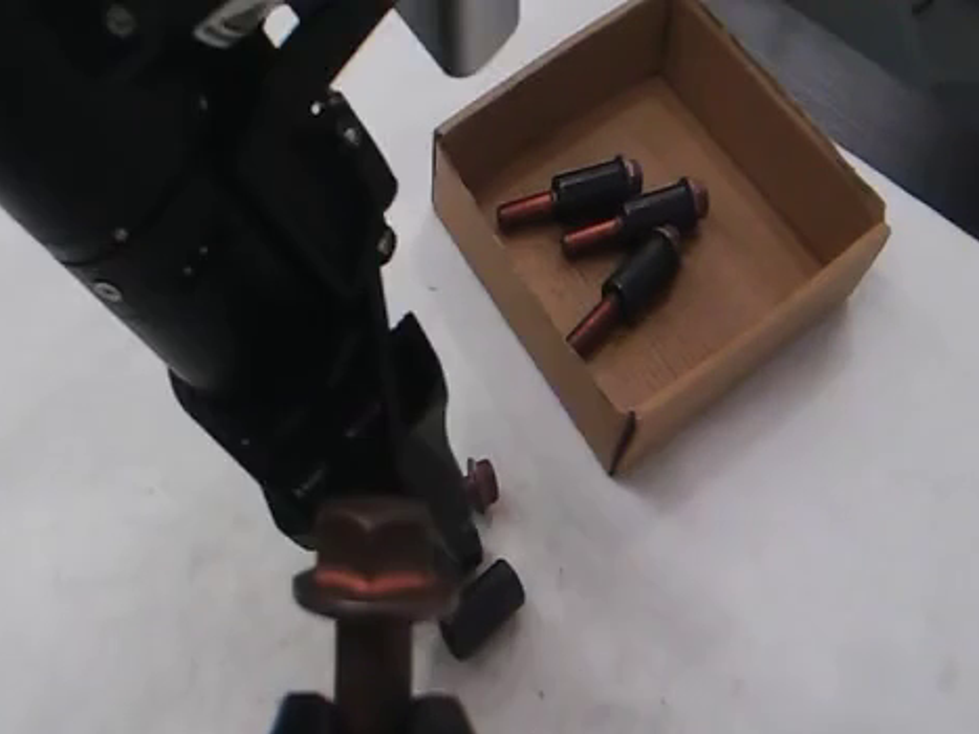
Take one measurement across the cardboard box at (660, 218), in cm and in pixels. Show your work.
Real span ≈ 14.7 cm
Opposite edges: (546, 57), (762, 361)
Span in pixels = √((762 - 546)² + (361 - 57)²) = 373 px
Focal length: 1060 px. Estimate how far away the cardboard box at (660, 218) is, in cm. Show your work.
Distance from the camera = focal length × real span / span in pixels = 1060 × 14.7 / 373 = 41.8 cm
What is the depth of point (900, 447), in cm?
38.2
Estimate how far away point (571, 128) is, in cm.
44.9
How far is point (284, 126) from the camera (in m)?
0.20
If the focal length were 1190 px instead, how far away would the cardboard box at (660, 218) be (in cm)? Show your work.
Distance from the camera = focal length × real span / span in pixels = 1190 × 14.7 / 373 = 46.9 cm
